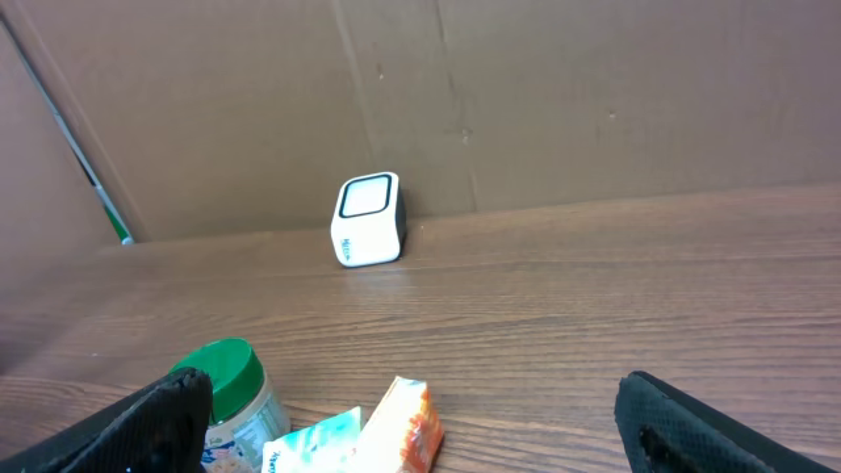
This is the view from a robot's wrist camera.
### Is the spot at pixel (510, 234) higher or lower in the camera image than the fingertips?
higher

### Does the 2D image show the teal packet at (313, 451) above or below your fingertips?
below

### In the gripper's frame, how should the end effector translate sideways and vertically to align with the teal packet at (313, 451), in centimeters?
6.9 cm to the left, 17.5 cm down

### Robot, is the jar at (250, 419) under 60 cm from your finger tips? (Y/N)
Y

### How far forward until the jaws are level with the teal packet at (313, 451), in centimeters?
12.3 cm

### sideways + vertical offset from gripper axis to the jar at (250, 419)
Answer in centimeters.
11.2 cm to the left, 15.8 cm down

